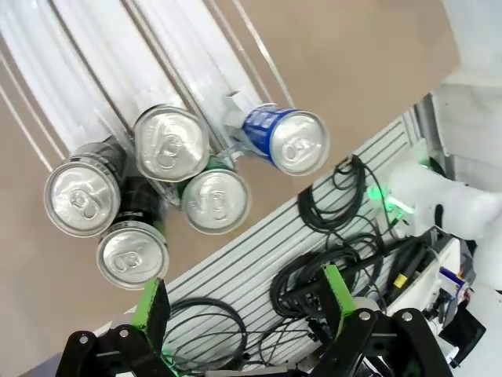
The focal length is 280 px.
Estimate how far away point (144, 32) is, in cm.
26.3
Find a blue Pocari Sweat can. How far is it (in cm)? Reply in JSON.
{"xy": [290, 137], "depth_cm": 21.1}
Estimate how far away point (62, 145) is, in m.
0.271
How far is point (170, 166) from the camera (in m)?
0.185
